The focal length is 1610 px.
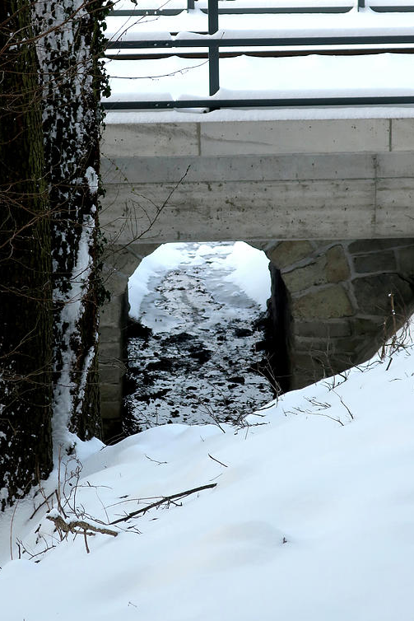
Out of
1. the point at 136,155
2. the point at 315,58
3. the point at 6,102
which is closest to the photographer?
the point at 6,102

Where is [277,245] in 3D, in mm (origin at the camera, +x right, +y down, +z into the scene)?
(607, -561, 13800)

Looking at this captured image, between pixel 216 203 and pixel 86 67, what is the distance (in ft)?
11.7

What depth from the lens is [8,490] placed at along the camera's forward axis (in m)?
7.58

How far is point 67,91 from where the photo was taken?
7.86 m

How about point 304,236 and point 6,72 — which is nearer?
point 6,72

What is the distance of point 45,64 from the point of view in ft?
25.4

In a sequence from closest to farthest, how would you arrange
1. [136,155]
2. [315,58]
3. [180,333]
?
[136,155], [315,58], [180,333]

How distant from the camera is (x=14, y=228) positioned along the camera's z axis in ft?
23.1

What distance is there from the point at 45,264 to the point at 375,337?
21.8 ft

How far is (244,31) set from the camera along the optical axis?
10671 mm

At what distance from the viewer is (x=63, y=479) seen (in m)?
7.88

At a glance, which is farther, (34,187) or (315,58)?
(315,58)

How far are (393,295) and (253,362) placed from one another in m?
4.00

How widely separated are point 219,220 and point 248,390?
533 cm

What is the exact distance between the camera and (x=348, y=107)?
11.2m

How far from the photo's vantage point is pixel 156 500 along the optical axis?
19.8ft

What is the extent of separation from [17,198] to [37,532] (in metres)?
1.47

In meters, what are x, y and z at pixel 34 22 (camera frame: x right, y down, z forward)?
(-0.81, -1.36, 7.62)

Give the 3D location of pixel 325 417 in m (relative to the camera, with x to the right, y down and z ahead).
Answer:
(0.46, 0.41, 6.25)

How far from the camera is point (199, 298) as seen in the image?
73.1 ft

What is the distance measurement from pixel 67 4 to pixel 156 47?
2.66m
